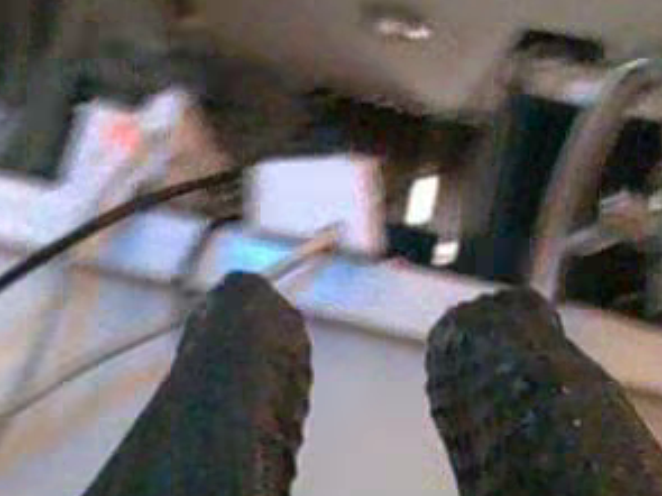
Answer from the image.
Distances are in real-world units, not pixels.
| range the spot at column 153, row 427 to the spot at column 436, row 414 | 3.6 cm. |
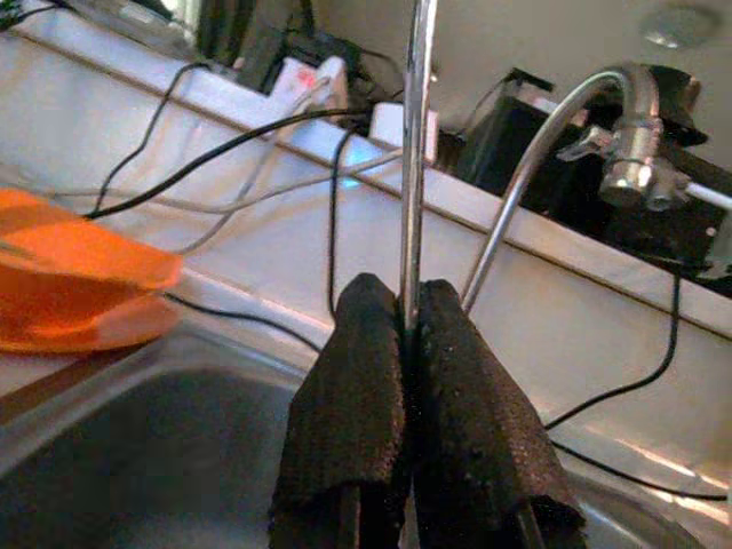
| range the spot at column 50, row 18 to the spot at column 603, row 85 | 52.1 cm. |
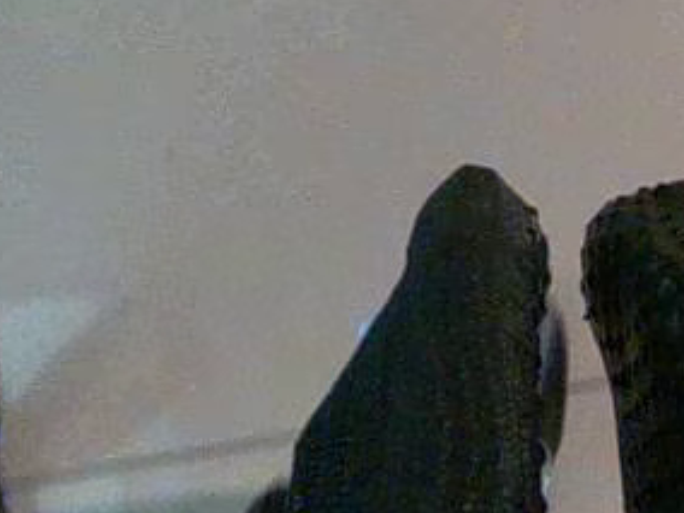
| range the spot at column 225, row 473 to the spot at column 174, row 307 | 11.1 cm. |
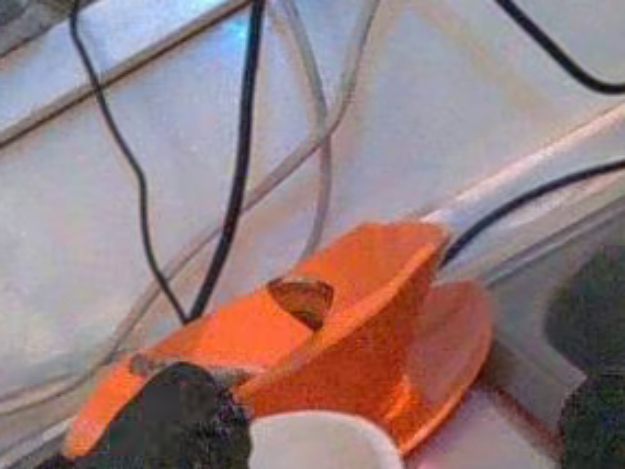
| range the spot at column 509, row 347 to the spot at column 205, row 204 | 22.8 cm. |
